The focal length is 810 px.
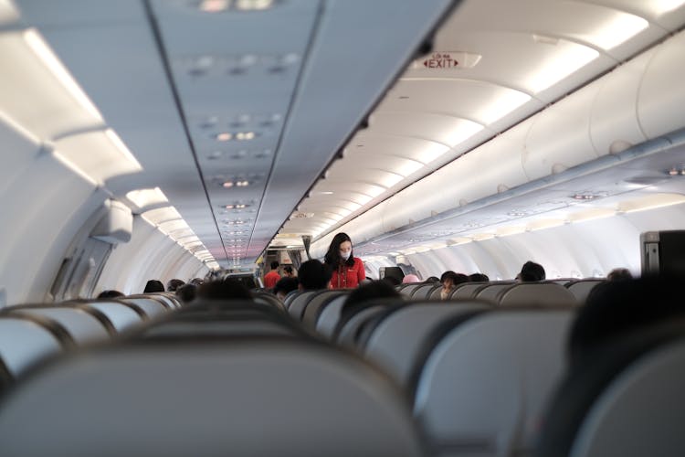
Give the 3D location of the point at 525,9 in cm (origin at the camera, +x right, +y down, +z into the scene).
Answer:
(225, -269, 1000)

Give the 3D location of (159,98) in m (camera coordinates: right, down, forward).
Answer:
(-1.72, -1.22, 7.65)

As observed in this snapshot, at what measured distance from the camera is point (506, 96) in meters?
13.8

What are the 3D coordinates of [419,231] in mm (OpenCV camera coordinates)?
(2124, 88, 22422)

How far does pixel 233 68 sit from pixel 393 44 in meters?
1.42

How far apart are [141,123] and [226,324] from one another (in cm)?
687

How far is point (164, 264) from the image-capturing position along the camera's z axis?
3092 cm

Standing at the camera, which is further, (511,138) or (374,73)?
(511,138)

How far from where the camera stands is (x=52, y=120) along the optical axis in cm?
924

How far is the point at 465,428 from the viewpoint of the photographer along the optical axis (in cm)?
303

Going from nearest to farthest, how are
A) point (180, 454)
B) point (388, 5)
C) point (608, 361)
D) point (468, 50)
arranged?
point (180, 454) < point (608, 361) < point (388, 5) < point (468, 50)

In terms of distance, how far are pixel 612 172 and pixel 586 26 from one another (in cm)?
195

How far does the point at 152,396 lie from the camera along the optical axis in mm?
1316

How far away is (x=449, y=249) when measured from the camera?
1222 inches

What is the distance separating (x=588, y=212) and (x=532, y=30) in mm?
9010

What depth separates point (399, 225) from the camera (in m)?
21.3

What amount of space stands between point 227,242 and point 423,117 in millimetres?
16260

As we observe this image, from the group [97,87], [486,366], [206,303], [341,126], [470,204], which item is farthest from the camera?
[470,204]

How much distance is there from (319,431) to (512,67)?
11.6 meters

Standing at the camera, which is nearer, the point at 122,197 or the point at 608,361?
the point at 608,361

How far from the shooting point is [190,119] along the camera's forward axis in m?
8.71

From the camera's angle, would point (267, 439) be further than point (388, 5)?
No

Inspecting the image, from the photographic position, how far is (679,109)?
7711 mm
